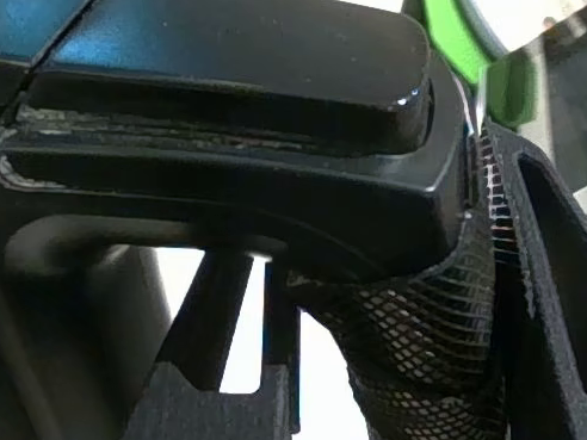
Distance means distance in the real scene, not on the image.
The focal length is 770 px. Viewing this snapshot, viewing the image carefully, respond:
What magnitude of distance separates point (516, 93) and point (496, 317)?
777 mm

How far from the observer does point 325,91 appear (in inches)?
3.11

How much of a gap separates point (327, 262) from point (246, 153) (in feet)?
0.05

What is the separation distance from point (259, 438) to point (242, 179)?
26 mm

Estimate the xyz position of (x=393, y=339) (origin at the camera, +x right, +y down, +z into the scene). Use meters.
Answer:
(0.012, 0.014, 0.089)

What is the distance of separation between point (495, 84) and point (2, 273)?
0.86 meters

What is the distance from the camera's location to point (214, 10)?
0.09 metres

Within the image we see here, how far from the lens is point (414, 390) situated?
0.09 metres

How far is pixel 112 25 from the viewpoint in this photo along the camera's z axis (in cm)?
8.6

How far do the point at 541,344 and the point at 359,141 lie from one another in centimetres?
3.0

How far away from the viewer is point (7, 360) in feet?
0.32

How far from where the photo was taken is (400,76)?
3.27 inches

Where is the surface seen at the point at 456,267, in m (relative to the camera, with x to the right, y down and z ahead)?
(0.018, 0.005, 0.084)

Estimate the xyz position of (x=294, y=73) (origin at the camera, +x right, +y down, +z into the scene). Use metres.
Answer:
(0.000, -0.016, 0.081)

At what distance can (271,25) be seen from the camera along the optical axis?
0.09 metres

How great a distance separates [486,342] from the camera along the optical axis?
0.305 feet

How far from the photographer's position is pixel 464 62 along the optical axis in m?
0.90
